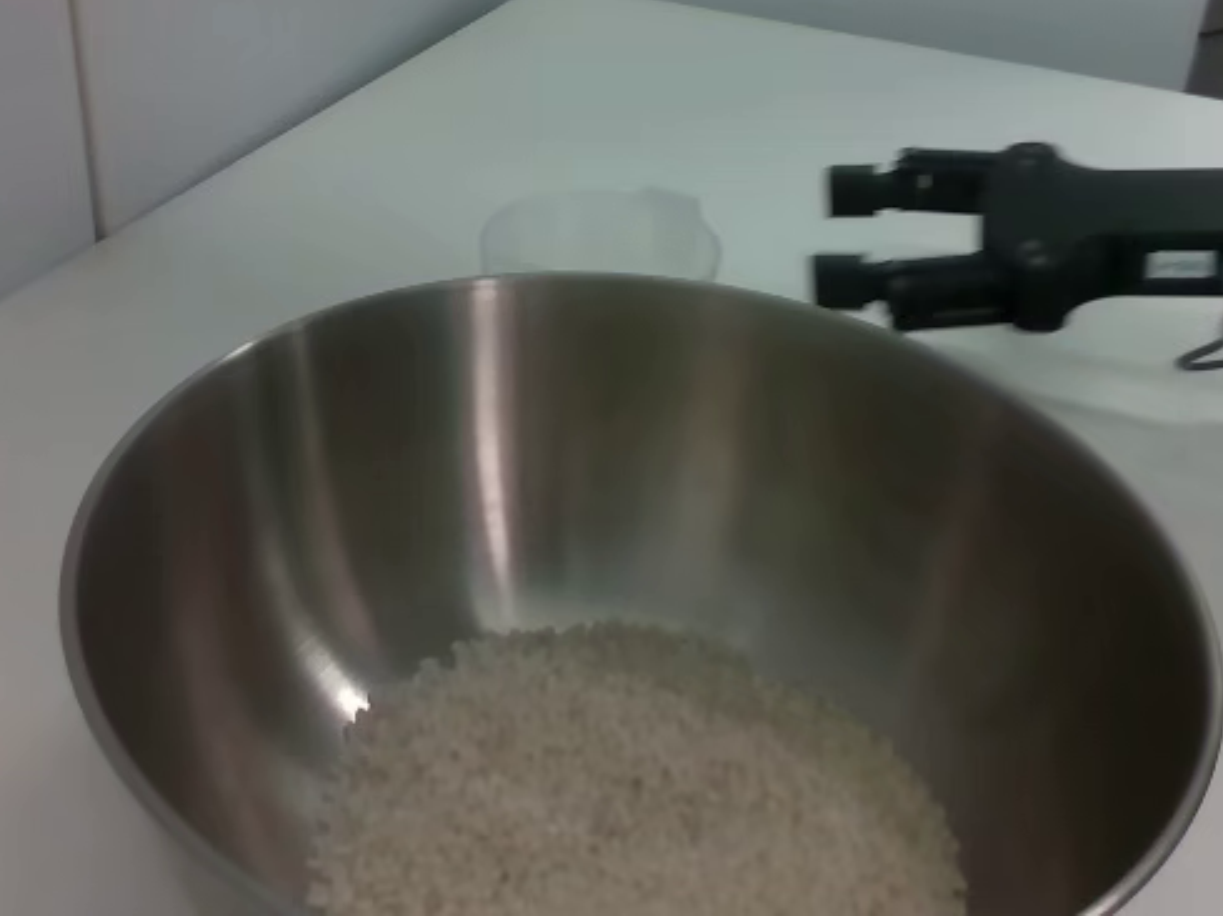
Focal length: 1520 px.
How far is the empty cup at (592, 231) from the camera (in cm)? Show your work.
Physical span ≈ 9.5 cm
Endpoints: (484, 229), (714, 235)
Span in pixels = √((714 − 484)² + (235 − 229)²) = 230 px
Distance = focal length × physical span ÷ span in pixels = 1520 × 9.5 ÷ 230 = 62.8 cm
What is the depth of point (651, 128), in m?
0.714
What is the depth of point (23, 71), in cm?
53.1
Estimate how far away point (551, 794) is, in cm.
35.6
